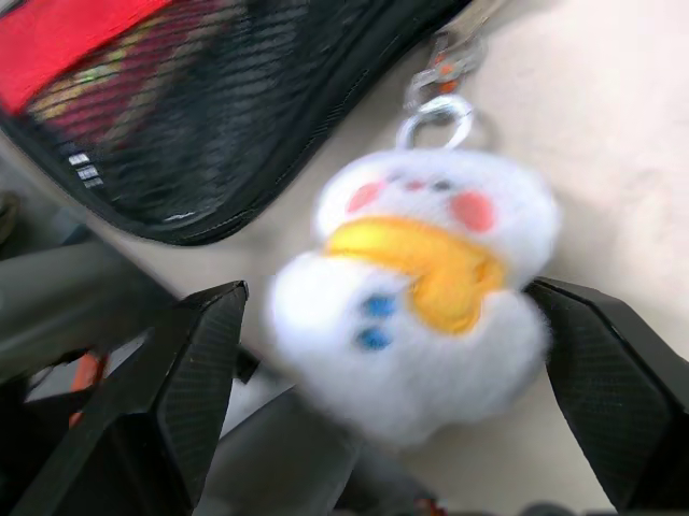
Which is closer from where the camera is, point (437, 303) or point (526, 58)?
point (437, 303)

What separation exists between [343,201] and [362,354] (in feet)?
0.121

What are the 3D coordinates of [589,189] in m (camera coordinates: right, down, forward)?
(0.064, -0.018, 0.106)

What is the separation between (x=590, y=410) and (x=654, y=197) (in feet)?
0.197

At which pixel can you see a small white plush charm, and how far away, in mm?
(416, 291), 79 mm

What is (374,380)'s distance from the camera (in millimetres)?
78

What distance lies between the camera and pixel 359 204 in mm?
93

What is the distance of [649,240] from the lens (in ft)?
0.333

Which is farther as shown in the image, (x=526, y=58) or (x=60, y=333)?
(x=60, y=333)

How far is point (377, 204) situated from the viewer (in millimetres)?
90

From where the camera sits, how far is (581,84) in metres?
0.110

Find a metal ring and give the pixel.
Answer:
(434, 118)

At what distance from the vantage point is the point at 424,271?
0.080 m

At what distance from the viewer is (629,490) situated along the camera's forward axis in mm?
67

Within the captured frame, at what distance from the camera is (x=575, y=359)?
0.078 m

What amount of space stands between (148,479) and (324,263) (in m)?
0.048

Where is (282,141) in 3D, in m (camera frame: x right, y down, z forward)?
(-0.016, -0.032, 0.113)

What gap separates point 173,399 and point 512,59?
0.117 m
